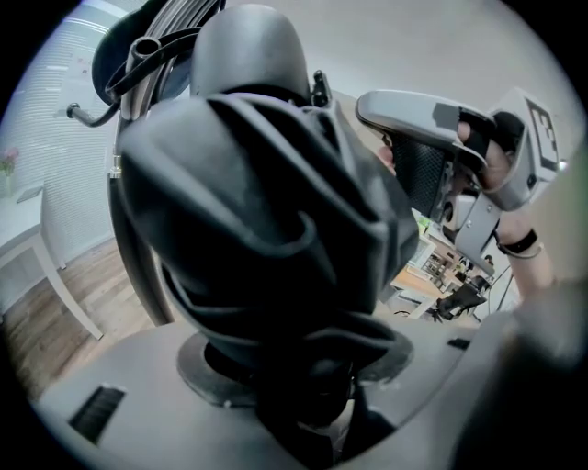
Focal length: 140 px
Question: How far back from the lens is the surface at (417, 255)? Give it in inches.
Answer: 40.7in

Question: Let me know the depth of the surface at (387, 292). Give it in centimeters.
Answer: 167.0cm

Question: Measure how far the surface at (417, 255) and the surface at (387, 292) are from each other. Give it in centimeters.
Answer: 90.4cm

